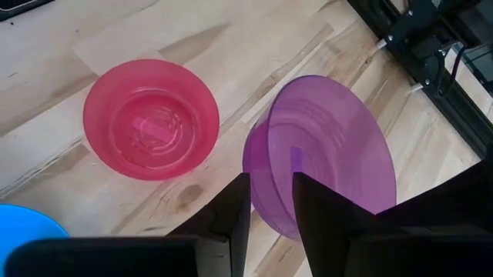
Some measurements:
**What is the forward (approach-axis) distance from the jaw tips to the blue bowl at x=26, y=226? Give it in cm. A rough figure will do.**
~5 centimetres

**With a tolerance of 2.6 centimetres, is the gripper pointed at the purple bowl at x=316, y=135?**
no

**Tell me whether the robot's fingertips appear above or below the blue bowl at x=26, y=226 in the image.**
above

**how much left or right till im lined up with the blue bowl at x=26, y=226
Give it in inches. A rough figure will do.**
left by 7 inches

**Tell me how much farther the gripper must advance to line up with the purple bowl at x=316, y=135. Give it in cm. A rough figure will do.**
~10 centimetres

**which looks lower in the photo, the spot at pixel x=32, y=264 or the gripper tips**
the spot at pixel x=32, y=264

